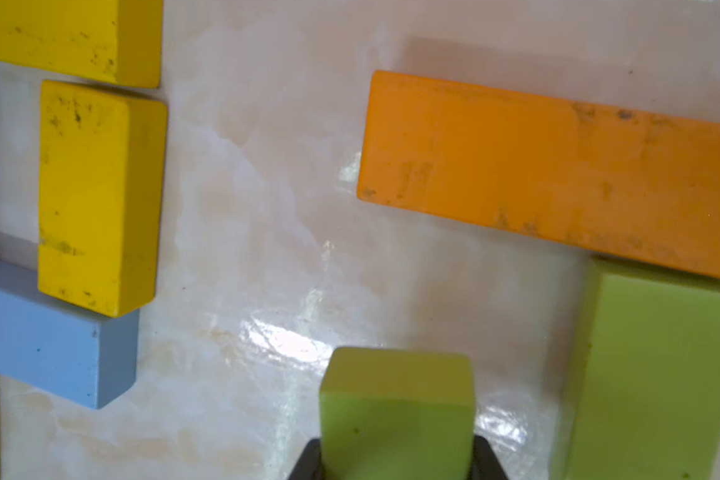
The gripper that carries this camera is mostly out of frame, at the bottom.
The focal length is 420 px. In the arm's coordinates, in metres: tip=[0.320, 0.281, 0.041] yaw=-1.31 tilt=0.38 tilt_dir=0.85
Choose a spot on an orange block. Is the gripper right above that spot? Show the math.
Orange block: pixel (580, 172)
Spot straight below the gripper: (389, 468)
Offset right in the picture ≈ 0.038 m
Offset up in the picture ≈ 0.062 m
Picture right, in the arm's axes = (cos(yaw), sin(yaw)) = (cos(-1.31), sin(-1.31)) = (0.258, -0.966)
Picture up, in the arm's axes = (-sin(yaw), cos(yaw)) = (0.966, 0.258)
Move = offset right · picture right + offset up · picture up = 0.038 · (0.258, -0.966) + 0.062 · (0.966, 0.258) = (0.070, -0.021) m
New position = tip + move = (0.320, 0.281) + (0.070, -0.021) = (0.390, 0.260) m
Length of the move = √(0.070² + (-0.021)²) = 0.073 m
Lined up (within 0.02 m)? 0.073 ≥ 0.02, so no
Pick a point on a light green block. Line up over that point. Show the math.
Light green block: pixel (652, 407)
Spot straight below the gripper: (389, 468)
Offset right in the picture ≈ 0.056 m
Offset up in the picture ≈ 0.014 m
Picture right, in the arm's axes = (cos(yaw), sin(yaw)) = (cos(-1.31), sin(-1.31)) = (0.258, -0.966)
Picture up, in the arm's axes = (-sin(yaw), cos(yaw)) = (0.966, 0.258)
Move = offset right · picture right + offset up · picture up = 0.056 · (0.258, -0.966) + 0.014 · (0.966, 0.258) = (0.028, -0.050) m
New position = tip + move = (0.320, 0.281) + (0.028, -0.050) = (0.348, 0.231) m
Length of the move = √(0.028² + (-0.050)²) = 0.057 m
Already lined up (within 0.02 m)? 0.057 ≥ 0.02, so no
